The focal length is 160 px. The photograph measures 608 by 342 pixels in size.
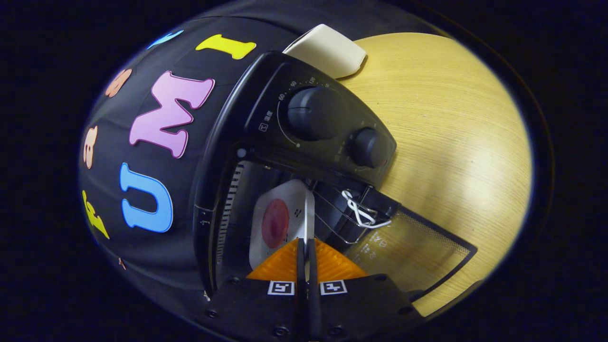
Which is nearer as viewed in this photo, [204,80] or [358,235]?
[358,235]

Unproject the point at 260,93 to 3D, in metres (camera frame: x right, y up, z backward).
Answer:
(-0.026, 0.052, -0.070)

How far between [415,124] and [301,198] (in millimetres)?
192

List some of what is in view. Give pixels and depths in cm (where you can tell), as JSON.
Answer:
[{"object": "wooden table", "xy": [451, 133]}, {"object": "toaster oven", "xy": [266, 142], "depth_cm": 8.4}, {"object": "white plate", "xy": [285, 218]}]

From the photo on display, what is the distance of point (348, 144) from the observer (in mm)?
117

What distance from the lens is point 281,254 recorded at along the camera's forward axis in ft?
0.363

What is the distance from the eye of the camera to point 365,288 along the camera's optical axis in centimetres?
5.5

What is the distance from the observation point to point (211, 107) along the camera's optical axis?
0.451m

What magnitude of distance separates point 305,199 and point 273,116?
111 millimetres

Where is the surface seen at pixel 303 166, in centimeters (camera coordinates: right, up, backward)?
(-0.3, 0.8, -10.6)

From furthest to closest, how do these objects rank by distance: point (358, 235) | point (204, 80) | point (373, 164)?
1. point (204, 80)
2. point (358, 235)
3. point (373, 164)

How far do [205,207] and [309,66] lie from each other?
0.394ft

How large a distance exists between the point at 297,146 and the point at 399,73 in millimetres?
284

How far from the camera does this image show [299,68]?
72 millimetres

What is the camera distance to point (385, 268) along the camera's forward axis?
145 millimetres

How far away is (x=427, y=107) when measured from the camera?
0.488ft

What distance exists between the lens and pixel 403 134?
7.08 inches

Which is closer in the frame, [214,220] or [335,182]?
[214,220]
